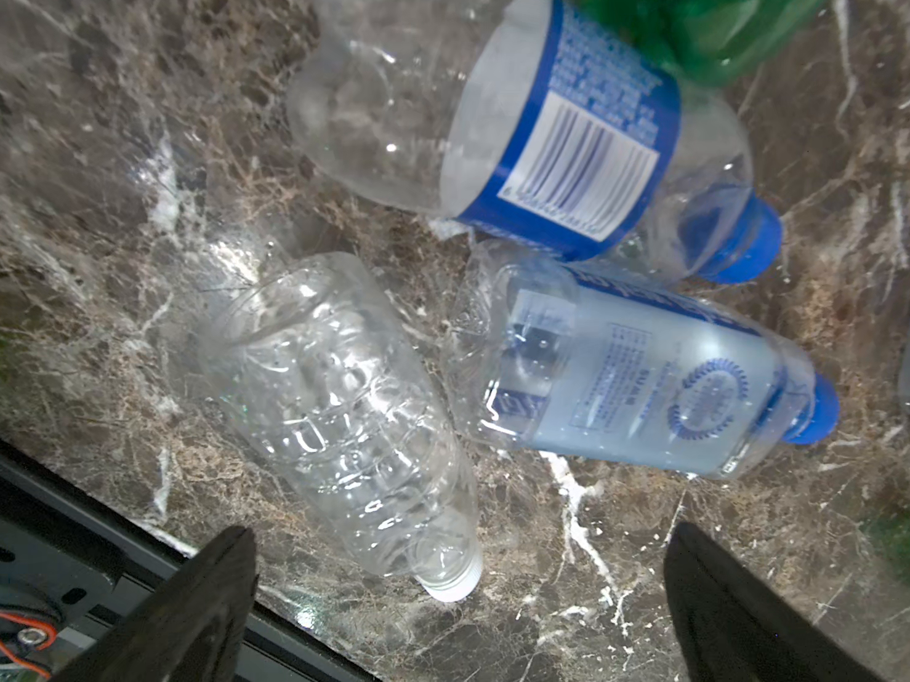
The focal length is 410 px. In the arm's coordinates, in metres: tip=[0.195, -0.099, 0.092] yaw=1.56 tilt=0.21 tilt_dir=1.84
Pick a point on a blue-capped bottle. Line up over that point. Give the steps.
Blue-capped bottle: at (471, 103)
Where the gripper would land: (425, 421)
Gap right in the picture ≈ 0.010 m
Gap up in the picture ≈ 0.087 m
Picture right, in the arm's axes = (cos(yaw), sin(yaw)) = (cos(1.56), sin(1.56)) = (0.011, 1.000)
Picture up, in the arm's axes = (-sin(yaw), cos(yaw)) = (-1.000, 0.011)
Move = gap right × picture right + gap up × picture up = 0.010 × (0.011, 1.000) + 0.087 × (-1.000, 0.011) = (-0.087, 0.011) m
New position = tip + move = (0.195, -0.099) + (-0.087, 0.011) = (0.108, -0.088) m
Distance to move = √((-0.087)² + 0.011²) = 0.088 m
Lined up before moving (within 0.02 m)? 0.088 ≥ 0.02, so no
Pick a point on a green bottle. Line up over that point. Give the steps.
Green bottle: at (705, 3)
Where the gripper would land: (425, 421)
Gap right in the picture ≈ 0.068 m
Gap up in the picture ≈ 0.108 m
Picture right, in the arm's axes = (cos(yaw), sin(yaw)) = (cos(1.56), sin(1.56)) = (0.011, 1.000)
Picture up, in the arm's axes = (-sin(yaw), cos(yaw)) = (-1.000, 0.011)
Move = gap right × picture right + gap up × picture up = 0.068 × (0.011, 1.000) + 0.108 × (-1.000, 0.011) = (-0.107, 0.069) m
New position = tip + move = (0.195, -0.099) + (-0.107, 0.069) = (0.088, -0.030) m
Distance to move = √((-0.107)² + 0.069²) = 0.127 m
Lined up before moving (within 0.02 m)? 0.127 ≥ 0.02, so no
